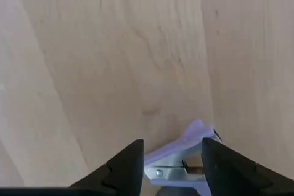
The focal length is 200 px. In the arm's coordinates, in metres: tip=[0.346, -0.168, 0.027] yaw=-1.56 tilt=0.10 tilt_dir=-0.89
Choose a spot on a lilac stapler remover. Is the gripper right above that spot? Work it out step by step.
Lilac stapler remover: at (180, 155)
Going straight down, the gripper lands at: (165, 127)
Error right in the picture ≈ 0.006 m
Error up in the picture ≈ -0.009 m
Picture right, in the arm's axes = (cos(yaw), sin(yaw)) = (cos(-1.56), sin(-1.56)) = (0.011, -1.000)
Picture up, in the arm's axes = (-sin(yaw), cos(yaw)) = (1.000, 0.011)
Move = error right × picture right + error up × picture up = 0.006 × (0.011, -1.000) + (-0.009) × (1.000, 0.011) = (-0.009, -0.006) m
Goal = tip + move = (0.346, -0.168) + (-0.009, -0.006) = (0.337, -0.174) m
Length of the move = √((-0.009)² + (-0.006)²) = 0.011 m
Lined up (within 0.02 m)? 0.011 < 0.02, so yes
